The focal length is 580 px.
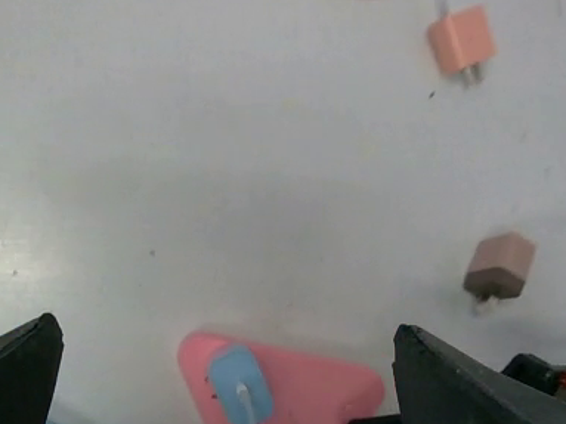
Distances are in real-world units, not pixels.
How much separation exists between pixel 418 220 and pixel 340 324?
10.6 cm

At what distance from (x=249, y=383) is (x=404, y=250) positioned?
190mm

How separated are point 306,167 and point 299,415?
18.1cm

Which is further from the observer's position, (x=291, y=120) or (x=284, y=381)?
(x=291, y=120)

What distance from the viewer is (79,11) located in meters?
0.407

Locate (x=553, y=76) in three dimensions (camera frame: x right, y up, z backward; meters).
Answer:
(0.239, 0.119, -0.538)

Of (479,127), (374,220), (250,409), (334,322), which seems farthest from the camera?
(479,127)

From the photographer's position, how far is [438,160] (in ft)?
1.571

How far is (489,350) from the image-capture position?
459 millimetres

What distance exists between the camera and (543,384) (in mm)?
260

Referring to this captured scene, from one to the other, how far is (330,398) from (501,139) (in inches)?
10.81

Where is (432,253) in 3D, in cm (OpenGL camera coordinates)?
(11.6, -3.3, -45.9)

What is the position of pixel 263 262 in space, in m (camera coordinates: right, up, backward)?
(-0.014, -0.036, -0.413)

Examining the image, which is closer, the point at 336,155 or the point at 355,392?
the point at 355,392

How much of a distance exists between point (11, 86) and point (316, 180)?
0.728 ft

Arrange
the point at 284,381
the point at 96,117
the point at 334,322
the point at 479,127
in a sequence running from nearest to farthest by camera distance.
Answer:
1. the point at 284,381
2. the point at 96,117
3. the point at 334,322
4. the point at 479,127

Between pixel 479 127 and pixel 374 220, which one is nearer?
pixel 374 220

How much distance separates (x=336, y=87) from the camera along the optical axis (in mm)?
461

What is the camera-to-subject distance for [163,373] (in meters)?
0.373

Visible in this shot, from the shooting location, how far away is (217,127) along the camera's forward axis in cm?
42.2

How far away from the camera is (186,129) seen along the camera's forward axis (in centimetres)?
41.4

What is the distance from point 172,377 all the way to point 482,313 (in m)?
0.250

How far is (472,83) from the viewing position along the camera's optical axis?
0.505 m
